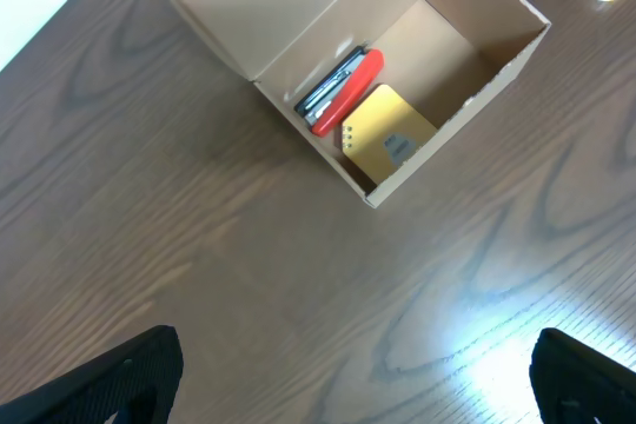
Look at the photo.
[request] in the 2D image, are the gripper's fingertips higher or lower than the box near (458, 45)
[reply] lower
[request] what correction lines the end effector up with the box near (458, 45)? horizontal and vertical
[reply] 10.8 cm right / 5.4 cm up
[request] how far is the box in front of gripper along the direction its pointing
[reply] about 35.4 cm
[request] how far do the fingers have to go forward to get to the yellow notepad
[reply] about 30.5 cm
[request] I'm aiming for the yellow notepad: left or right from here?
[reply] right
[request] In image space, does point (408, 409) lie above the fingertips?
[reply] no
